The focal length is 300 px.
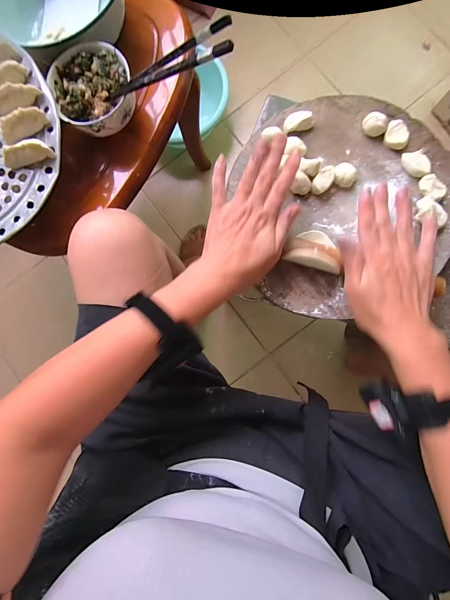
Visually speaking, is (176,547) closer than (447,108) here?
Yes

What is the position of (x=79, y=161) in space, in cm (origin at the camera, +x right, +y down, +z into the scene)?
(-21.6, -20.5, 44.3)

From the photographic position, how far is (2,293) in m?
0.875

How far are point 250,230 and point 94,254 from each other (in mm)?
171

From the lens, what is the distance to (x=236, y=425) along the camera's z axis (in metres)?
0.417

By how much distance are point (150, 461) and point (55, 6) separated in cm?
66.7

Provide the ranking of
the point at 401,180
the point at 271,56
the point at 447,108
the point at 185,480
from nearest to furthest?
the point at 185,480
the point at 401,180
the point at 447,108
the point at 271,56

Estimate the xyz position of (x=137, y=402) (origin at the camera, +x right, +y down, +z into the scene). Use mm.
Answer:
(-101, 117, 343)

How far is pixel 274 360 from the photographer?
0.796 m

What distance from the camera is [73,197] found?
18.09 inches

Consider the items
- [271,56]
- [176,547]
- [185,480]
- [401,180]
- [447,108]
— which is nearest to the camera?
[176,547]

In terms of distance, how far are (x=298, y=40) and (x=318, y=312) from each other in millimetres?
903

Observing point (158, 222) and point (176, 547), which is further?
point (158, 222)

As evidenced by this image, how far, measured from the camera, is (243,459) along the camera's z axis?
343 mm

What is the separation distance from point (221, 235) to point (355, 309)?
0.164 metres

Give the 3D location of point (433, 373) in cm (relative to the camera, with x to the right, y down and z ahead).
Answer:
(18.9, 6.7, 27.1)

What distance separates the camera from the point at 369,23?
840 millimetres

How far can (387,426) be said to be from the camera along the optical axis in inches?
12.39

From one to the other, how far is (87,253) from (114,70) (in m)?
0.255

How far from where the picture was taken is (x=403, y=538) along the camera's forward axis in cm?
32.2

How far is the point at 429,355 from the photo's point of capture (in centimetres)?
27.9

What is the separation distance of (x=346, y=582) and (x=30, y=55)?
2.015 ft

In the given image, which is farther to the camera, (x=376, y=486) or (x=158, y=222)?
(x=158, y=222)
